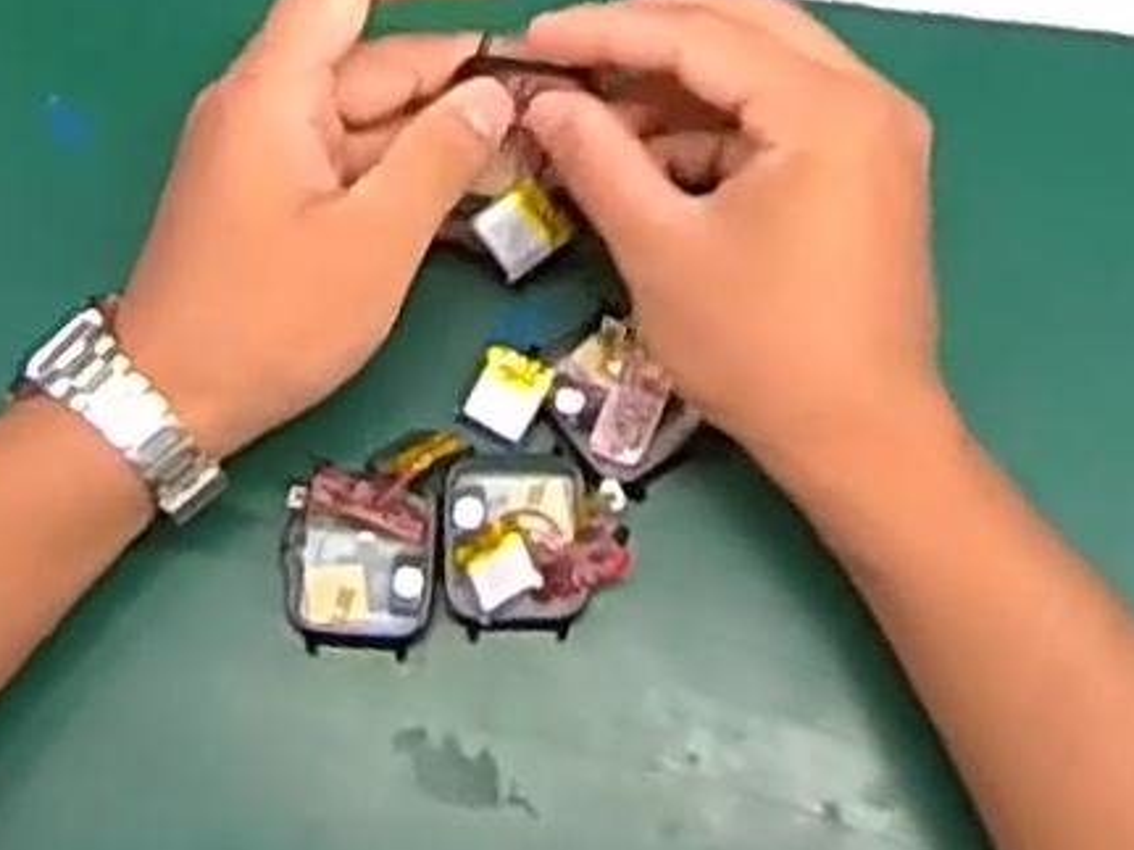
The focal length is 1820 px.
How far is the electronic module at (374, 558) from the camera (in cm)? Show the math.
Endpoints: (401, 437), (401, 660)
Physical size: about 5.7 cm
Size in pixels = 660 - 437 = 223 px
Distance from the camera = focal length * physical size / size in pixels = 1820 * 5.7 / 223 = 46.5 cm
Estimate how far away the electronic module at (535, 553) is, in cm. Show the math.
Endpoints: (439, 545), (630, 546)
Physical size: about 4.8 cm
Size in pixels = sqrt((630 - 439)^2 + (546 - 545)^2) = 191 px
Distance from the camera = focal length * physical size / size in pixels = 1820 * 4.8 / 191 = 45.7 cm
